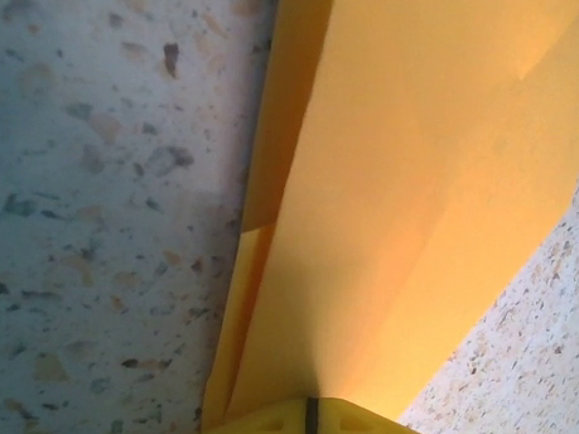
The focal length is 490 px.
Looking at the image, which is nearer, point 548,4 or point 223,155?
point 223,155

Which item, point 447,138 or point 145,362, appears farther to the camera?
point 447,138

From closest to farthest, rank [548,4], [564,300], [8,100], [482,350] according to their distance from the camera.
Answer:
1. [8,100]
2. [548,4]
3. [482,350]
4. [564,300]

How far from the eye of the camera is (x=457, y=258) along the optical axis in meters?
0.10

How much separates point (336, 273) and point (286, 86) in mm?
33

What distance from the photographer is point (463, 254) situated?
10.5 cm

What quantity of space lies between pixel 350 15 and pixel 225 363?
5.5cm

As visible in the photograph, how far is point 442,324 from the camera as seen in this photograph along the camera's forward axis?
0.11 m

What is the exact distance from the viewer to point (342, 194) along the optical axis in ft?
0.26

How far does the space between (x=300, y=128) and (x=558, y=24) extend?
67 millimetres

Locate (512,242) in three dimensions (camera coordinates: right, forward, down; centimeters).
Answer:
(5.4, 11.6, 0.6)

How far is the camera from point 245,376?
79 millimetres

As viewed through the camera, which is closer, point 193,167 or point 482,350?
point 193,167

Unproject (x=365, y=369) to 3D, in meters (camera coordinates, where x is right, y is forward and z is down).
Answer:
(0.015, 0.097, 0.031)

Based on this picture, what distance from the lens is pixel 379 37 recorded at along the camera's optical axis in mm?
73

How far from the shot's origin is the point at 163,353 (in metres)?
0.07

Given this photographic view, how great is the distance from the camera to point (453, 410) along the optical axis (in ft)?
0.42

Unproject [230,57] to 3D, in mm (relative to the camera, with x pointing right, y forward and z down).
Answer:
(-7, 63, -20)

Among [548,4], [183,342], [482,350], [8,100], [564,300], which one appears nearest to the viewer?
[8,100]

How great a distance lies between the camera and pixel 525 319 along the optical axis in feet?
0.44

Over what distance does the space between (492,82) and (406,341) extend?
0.179ft

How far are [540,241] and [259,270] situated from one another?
0.09 m
